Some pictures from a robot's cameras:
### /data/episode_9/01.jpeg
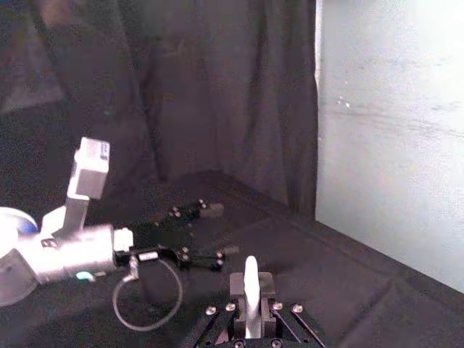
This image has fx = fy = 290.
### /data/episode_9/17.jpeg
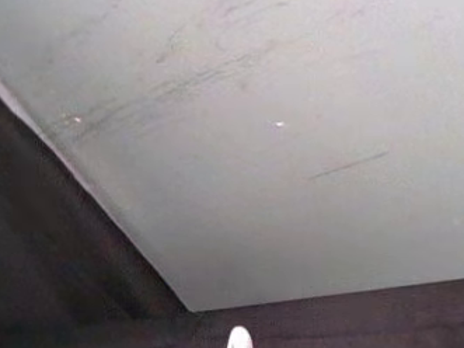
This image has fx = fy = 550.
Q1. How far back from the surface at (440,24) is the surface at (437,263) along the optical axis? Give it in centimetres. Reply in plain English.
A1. Roughly 18.9 cm.

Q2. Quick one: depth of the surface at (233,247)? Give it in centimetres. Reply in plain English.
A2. 94.4 cm from the camera.

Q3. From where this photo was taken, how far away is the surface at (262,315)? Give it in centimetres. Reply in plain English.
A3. Approximately 47.8 cm.

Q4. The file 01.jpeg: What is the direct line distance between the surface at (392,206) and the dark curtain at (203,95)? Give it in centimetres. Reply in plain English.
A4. Around 60.2 cm.

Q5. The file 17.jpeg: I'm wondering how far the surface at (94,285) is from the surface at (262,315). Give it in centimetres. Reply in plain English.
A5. roughly 61.7 cm

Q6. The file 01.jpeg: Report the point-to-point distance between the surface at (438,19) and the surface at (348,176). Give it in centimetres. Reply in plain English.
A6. Somewhere around 42.9 cm.

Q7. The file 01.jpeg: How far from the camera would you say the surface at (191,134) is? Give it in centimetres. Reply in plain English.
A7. About 83.6 cm from the camera.

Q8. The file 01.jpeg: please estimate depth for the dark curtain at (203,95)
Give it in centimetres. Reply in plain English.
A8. Maybe 80.2 cm.

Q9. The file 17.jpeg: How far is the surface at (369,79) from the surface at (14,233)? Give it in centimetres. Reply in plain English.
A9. 65.2 cm or so.

